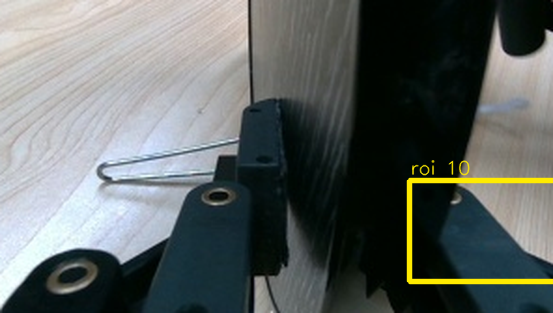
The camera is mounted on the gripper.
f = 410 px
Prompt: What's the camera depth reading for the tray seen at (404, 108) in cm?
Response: 5.3 centimeters.

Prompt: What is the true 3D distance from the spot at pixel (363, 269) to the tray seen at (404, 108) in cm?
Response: Around 3.0 centimeters, point to point.

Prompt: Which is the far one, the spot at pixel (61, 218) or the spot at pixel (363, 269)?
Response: Farther: the spot at pixel (61, 218)

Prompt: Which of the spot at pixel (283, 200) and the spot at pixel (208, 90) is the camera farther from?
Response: The spot at pixel (208, 90), I'd say.

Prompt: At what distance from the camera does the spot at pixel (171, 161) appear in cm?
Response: Somewhere near 20.4 centimeters.

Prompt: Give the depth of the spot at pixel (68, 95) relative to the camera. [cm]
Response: It's 21.6 centimeters away.

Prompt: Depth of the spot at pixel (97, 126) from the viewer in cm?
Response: 20.8 centimeters or so.

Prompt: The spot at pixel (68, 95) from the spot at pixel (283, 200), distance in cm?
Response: That's roughly 17.8 centimeters.

